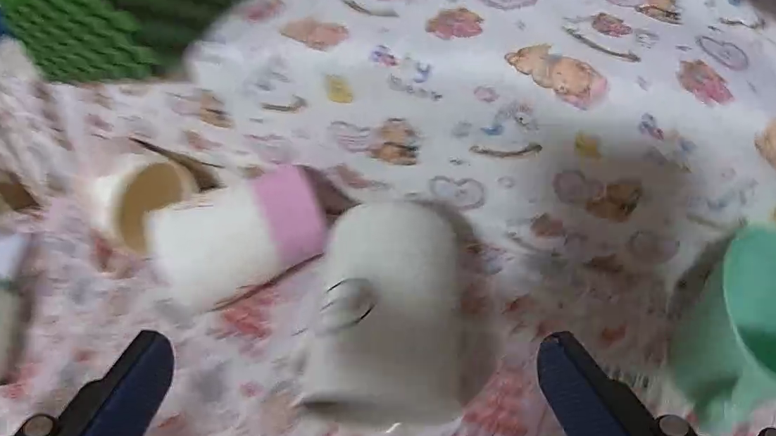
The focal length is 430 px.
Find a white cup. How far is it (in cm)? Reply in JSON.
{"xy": [385, 336], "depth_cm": 18.3}
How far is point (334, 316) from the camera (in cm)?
19.8
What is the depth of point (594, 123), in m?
0.18
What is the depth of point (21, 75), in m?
0.36
